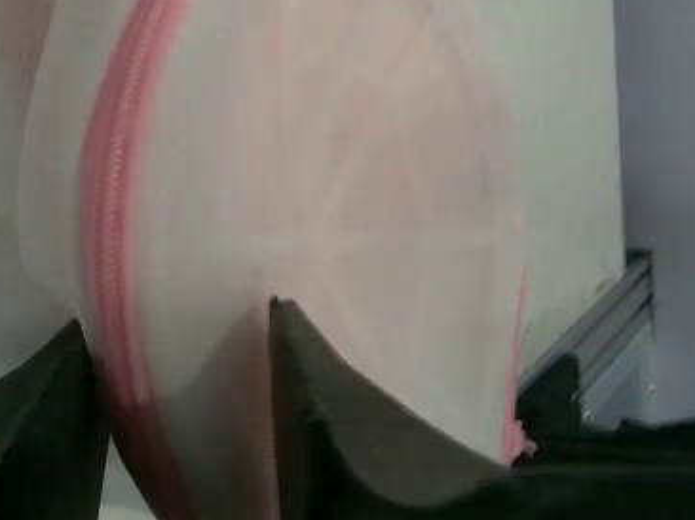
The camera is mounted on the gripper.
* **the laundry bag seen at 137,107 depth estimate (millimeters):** 117
